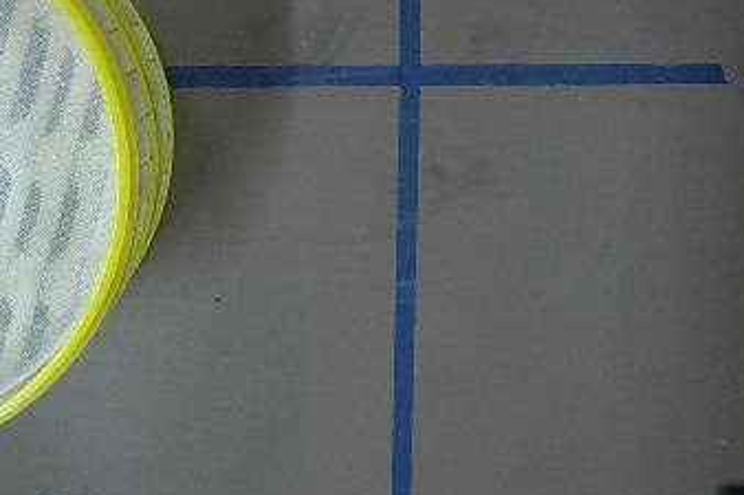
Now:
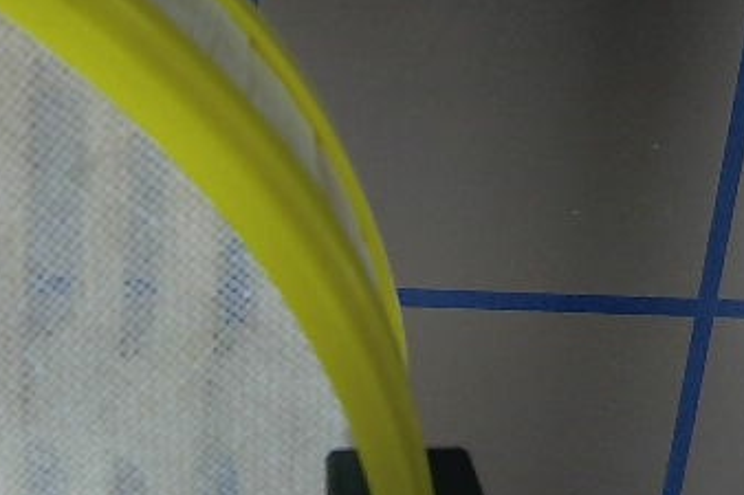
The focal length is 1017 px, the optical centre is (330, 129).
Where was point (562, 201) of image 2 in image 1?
[708, 432]
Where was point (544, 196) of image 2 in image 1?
[691, 428]
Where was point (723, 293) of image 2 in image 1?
out of view
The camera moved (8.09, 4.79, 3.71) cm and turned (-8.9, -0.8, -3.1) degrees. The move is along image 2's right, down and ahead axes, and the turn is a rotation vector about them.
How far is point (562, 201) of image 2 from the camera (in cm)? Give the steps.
Match in image 1: (708, 432)
Lens distortion: small
With the camera's turn undone = (708, 432) rotated by (8.9, 0.8, 3.1) degrees = (699, 287)
Shift in x = 699 - 562 = 137 px
Pixels from centre = 699 - 330 = 369 px
Depth = (focal length * move right - pixels from centre * move ahead) / shift = (1017 * 8.09 - 369 * 3.71) / 137 = (8227.53 - 1368.99) / 137 = 6858.54 / 137 = 50.1 cm
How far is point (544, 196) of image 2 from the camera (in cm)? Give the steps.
Match in image 1: (691, 428)
Lens distortion: small
With the camera's turn undone = (691, 428) rotated by (8.9, 0.8, 3.1) degrees = (682, 282)
Shift in x = 682 - 544 = 138 px
Pixels from centre = 682 - 330 = 352 px
Depth = (focal length * move right - pixels from centre * move ahead) / shift = (1017 * 8.09 - 352 * 3.71) / 138 = (8227.53 - 1305.92) / 138 = 6921.61 / 138 = 50.2 cm
